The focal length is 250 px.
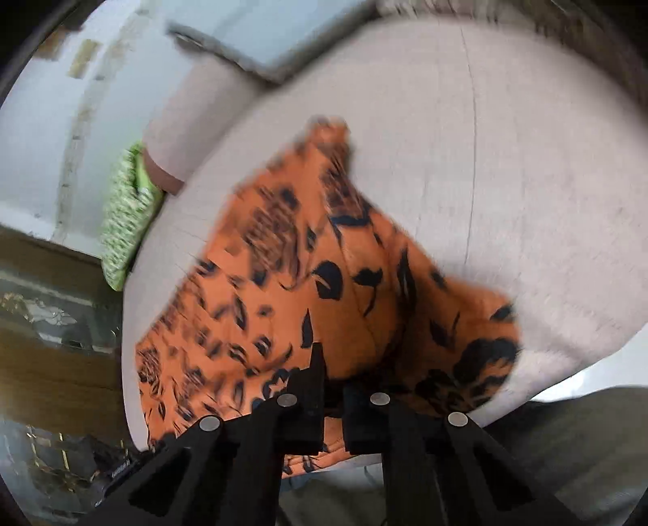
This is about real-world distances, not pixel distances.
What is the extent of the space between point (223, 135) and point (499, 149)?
2.045 feet

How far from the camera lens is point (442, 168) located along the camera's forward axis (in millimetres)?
159

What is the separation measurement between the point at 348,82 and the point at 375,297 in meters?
0.319

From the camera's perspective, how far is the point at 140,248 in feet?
2.340

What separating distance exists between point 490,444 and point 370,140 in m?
0.246

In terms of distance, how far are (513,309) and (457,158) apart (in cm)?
11.7

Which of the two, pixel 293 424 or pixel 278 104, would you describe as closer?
pixel 293 424

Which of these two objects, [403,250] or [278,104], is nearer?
[403,250]

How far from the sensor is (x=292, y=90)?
1.210 feet

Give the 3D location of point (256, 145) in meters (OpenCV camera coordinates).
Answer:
(-0.120, -0.245, 0.375)

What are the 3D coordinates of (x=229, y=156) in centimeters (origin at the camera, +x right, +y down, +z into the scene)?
(-20.1, -27.3, 44.8)

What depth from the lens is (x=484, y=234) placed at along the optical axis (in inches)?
5.21

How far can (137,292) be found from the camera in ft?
2.166

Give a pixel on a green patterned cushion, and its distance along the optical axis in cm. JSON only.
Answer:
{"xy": [126, 219], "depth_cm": 58.5}

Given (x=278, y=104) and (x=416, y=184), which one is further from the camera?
(x=278, y=104)

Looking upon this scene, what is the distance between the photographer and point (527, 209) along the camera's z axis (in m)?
0.115

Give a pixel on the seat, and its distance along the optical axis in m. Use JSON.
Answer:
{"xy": [506, 182], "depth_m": 0.126}

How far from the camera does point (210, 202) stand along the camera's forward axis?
0.429 metres

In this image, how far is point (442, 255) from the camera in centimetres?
14.8
